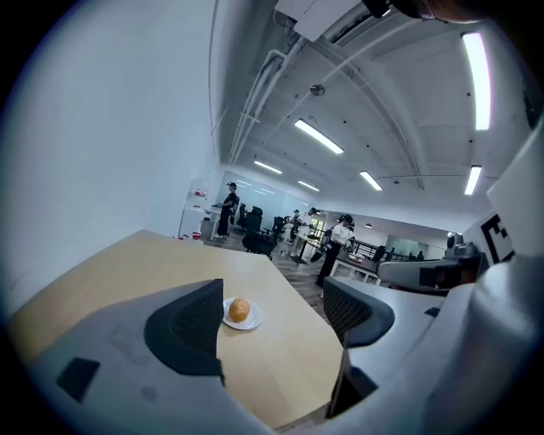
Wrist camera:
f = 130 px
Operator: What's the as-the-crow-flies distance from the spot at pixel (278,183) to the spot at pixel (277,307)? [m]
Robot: Approximately 5.09 meters
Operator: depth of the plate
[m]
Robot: Approximately 0.34 meters
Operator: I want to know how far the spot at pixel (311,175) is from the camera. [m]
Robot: Approximately 5.33 meters
